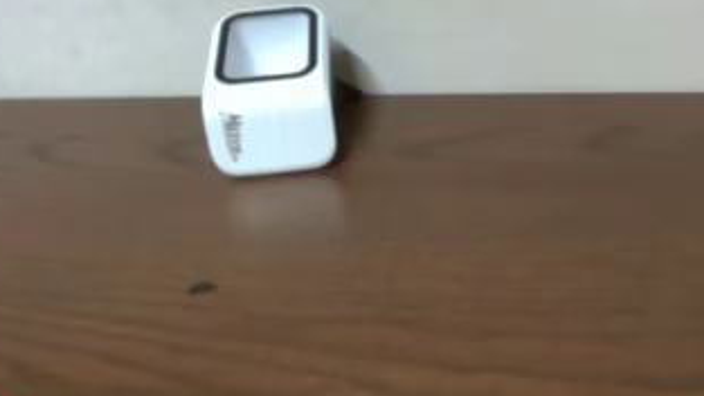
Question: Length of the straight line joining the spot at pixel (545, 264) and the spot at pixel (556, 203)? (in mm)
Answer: ~67mm.

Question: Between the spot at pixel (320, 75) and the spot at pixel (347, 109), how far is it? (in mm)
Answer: ~112mm.

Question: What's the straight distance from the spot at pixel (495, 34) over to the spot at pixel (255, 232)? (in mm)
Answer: ~257mm.

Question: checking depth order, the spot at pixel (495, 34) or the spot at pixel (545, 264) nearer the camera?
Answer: The spot at pixel (545, 264).

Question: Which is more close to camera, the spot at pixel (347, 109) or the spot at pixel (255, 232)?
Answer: The spot at pixel (255, 232).

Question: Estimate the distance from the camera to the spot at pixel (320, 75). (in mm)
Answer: ~510mm.

